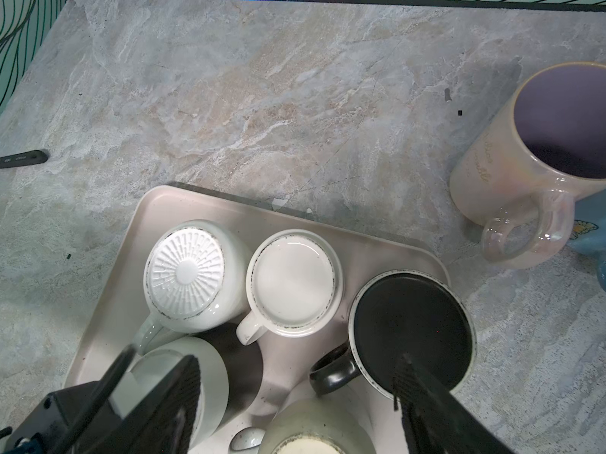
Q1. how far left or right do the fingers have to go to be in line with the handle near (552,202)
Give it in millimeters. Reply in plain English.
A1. To be in line with the handle near (552,202), the fingertips should slide 175 mm to the right.

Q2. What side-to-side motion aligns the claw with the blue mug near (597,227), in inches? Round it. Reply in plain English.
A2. The side offset from the fingertips to the blue mug near (597,227) works out to 10 in to the right.

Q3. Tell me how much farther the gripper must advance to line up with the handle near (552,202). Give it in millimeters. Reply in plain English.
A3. The approach depth from the fingertips to the handle near (552,202) is about 97 mm.

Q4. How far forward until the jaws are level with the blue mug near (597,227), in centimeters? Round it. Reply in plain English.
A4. Ignoring sideways offset, the blue mug near (597,227) is ahead of the fingertips along the gripper's pointing direction by 12 cm.

